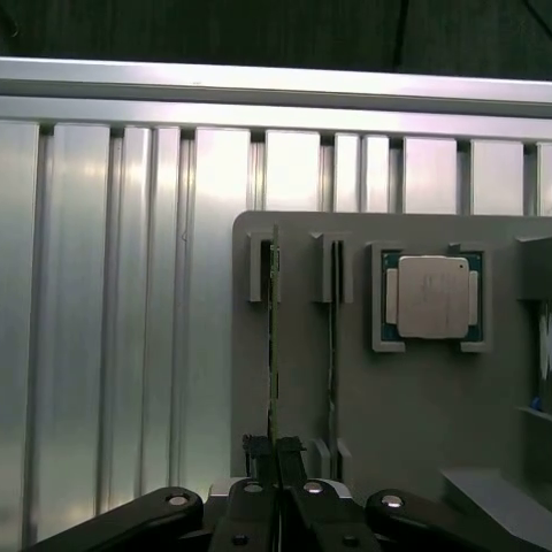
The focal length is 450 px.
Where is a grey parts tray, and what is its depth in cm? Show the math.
Position in the image: (427, 407)
Endpoints: (232, 353), (536, 359)
Span in the image = √((536 − 232)² + (359 − 353)²) = 304 px
Physical span ≈ 17.0 cm
Distance from the camera = focal length × physical span / span in the image = 450 × 17.0 / 304 = 25.2 cm
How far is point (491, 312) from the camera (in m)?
0.239
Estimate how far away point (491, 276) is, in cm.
24.0
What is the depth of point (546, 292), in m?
0.233
